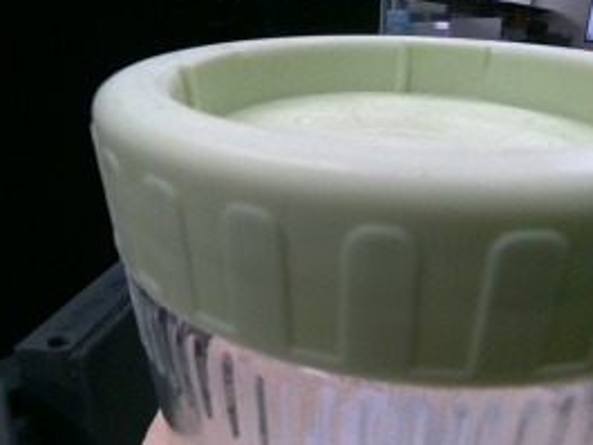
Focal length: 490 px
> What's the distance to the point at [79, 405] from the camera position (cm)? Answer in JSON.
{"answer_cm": 6.9}
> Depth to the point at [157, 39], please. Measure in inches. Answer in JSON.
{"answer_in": 50.3}
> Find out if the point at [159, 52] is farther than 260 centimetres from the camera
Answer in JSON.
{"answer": false}
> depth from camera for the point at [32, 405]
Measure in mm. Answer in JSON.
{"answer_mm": 70}
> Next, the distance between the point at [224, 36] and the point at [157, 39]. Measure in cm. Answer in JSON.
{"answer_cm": 20.7}
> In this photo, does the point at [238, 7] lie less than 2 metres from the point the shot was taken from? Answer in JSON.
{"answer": true}
